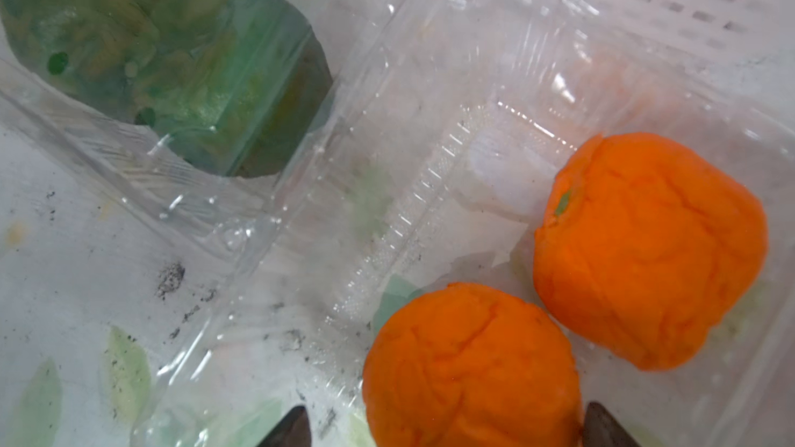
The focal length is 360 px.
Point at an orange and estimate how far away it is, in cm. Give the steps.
Position in the image: (472, 393)
Opposite edges: (364, 402), (581, 402)
Size in the image = 581 − 364 = 217 px
Actual size ≈ 6.3 cm
Depth = focal length × actual size ÷ size in the image = 360 × 6.3 ÷ 217 = 10.5 cm
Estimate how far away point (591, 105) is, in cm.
15.8
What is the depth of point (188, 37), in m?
0.129
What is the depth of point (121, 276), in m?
0.180
